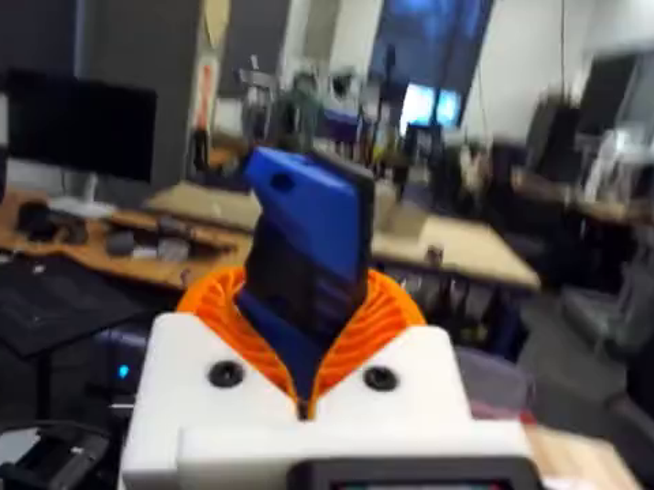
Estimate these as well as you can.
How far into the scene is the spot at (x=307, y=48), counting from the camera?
Roughly 20.0 feet

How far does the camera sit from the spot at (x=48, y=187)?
Roughly 8.3 feet

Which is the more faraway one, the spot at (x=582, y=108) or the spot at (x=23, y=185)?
The spot at (x=582, y=108)

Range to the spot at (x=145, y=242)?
Roughly 5.4 feet

